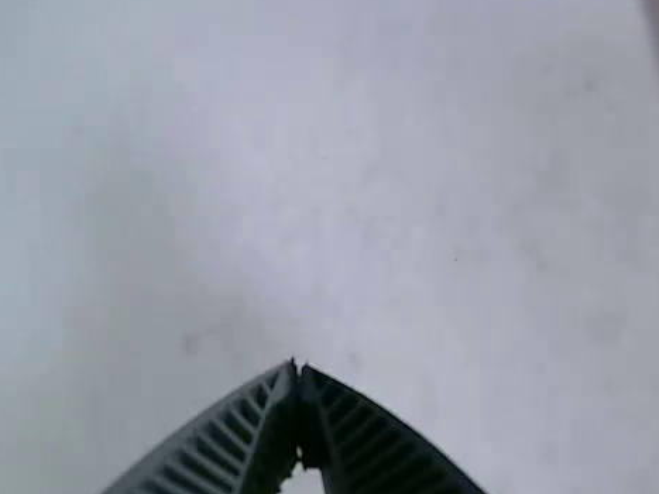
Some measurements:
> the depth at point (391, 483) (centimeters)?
9.6
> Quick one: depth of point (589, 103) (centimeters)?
18.8
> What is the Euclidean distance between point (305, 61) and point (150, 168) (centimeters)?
6.4
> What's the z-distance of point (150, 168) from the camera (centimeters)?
21.7
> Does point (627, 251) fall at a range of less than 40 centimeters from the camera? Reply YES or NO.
YES
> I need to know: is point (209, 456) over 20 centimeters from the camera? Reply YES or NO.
NO
